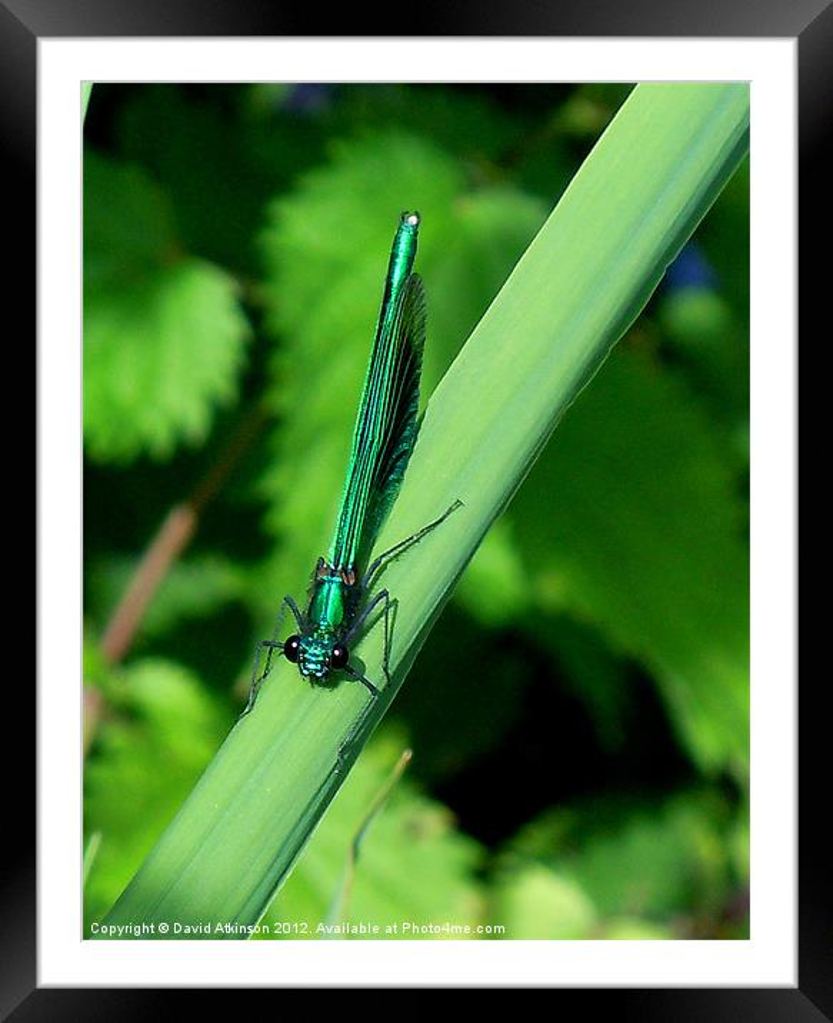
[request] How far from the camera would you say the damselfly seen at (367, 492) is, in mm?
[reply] Around 149 millimetres
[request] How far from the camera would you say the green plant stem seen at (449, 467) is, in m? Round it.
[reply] Around 0.13 metres
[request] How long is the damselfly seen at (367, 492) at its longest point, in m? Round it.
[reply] Around 0.05 metres
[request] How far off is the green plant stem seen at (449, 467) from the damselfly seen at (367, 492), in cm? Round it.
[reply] Around 2 centimetres
